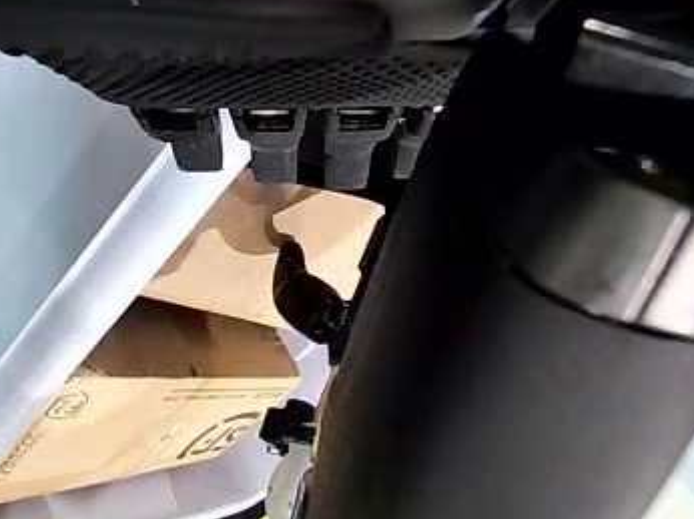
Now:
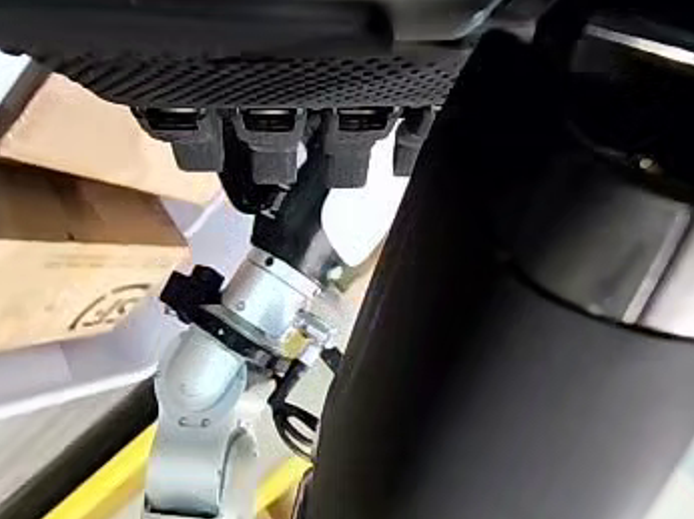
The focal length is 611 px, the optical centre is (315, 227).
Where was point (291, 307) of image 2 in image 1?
hidden
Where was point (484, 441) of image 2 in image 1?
on the gripper
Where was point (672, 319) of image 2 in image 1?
on the gripper
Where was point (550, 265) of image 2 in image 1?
on the gripper
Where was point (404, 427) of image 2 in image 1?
on the gripper
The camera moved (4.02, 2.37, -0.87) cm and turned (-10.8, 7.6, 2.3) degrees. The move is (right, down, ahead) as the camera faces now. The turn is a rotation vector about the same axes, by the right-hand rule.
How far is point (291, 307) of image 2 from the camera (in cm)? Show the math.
In image 1: hidden, so can't triangulate
Depth by eye ≈ 41.7 cm
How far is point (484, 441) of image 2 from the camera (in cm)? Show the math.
In image 1: it moves with the camera, so can't triangulate
Depth by eye ≈ 7.6 cm
